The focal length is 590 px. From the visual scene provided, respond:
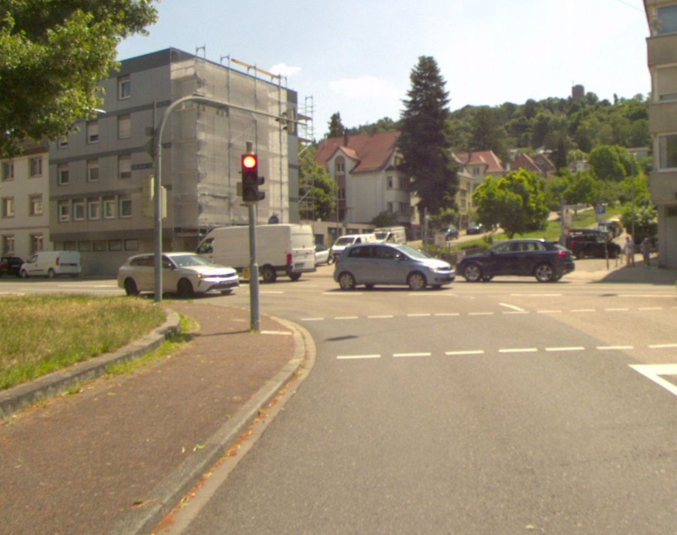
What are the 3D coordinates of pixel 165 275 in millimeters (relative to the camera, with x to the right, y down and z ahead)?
(-5309, 221, 19708)

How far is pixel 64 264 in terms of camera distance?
41797 mm

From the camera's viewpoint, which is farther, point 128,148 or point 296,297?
point 128,148

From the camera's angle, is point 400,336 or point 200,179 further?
point 200,179

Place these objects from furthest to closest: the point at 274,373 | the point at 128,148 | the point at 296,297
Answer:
the point at 128,148
the point at 296,297
the point at 274,373

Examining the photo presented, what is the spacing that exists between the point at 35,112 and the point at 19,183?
45.7m

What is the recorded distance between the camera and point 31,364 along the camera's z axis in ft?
24.2

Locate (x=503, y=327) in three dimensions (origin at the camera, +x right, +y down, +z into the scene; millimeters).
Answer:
(3124, 1109, 10573)

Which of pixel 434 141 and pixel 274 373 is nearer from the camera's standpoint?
pixel 274 373

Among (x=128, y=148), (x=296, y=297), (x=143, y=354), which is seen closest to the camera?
(x=143, y=354)

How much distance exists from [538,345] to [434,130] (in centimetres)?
6561

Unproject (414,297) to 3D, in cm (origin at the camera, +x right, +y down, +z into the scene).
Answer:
(237, 88, 1715)

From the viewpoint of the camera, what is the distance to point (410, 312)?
541 inches

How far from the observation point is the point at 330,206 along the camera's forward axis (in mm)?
65908

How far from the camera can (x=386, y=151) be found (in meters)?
70.5

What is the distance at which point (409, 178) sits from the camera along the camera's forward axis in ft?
232

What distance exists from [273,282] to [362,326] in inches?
578

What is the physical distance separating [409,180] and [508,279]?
165ft

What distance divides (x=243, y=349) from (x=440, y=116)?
63675 mm

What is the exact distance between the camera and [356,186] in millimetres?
70478

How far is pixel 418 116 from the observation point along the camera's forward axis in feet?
229

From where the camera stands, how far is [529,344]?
8.80 m

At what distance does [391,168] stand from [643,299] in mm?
56924
